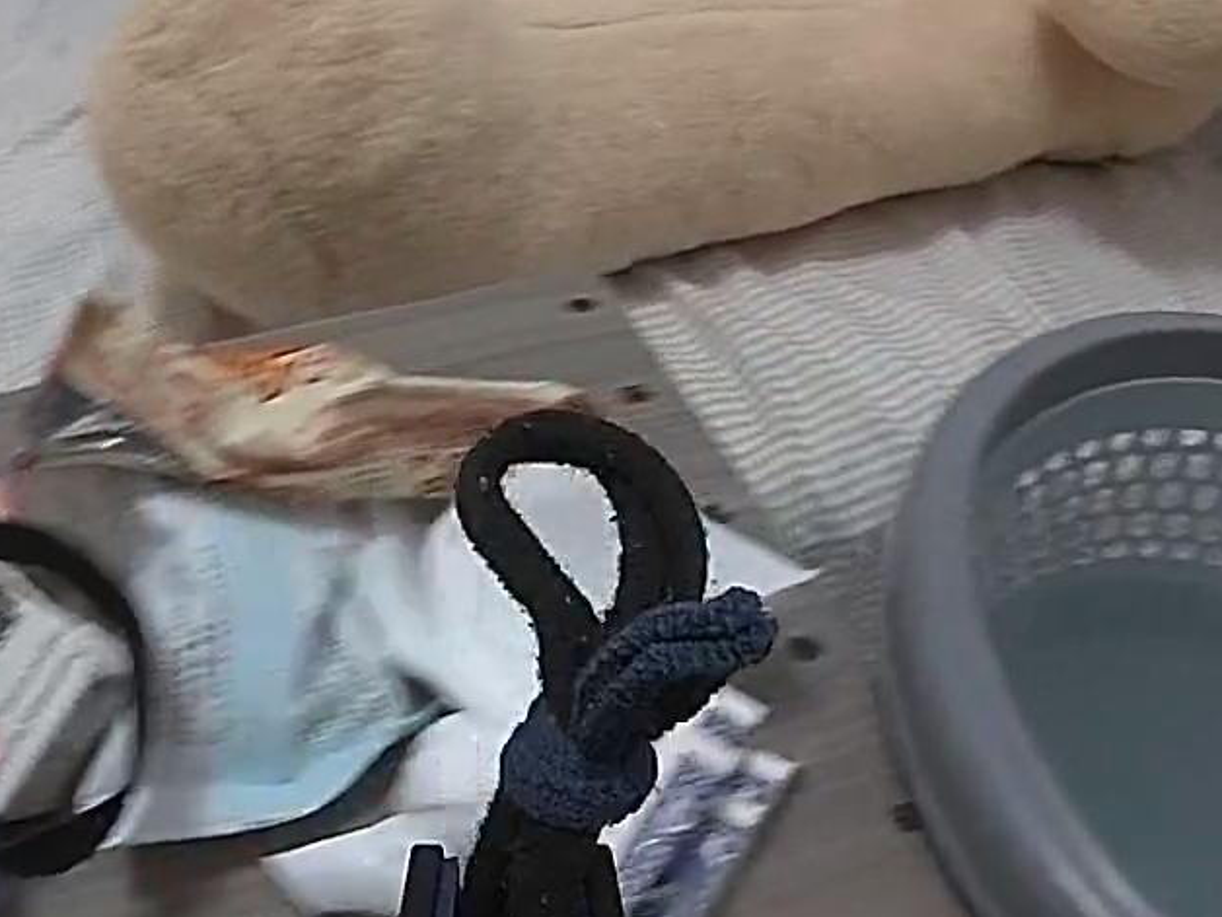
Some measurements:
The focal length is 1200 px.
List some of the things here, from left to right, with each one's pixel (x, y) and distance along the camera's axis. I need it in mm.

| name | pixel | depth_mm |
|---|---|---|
| light blue packet | [275, 692] | 226 |
| orange plastic wrapper | [327, 423] | 245 |
| white tissue | [432, 608] | 244 |
| white tissue | [442, 783] | 209 |

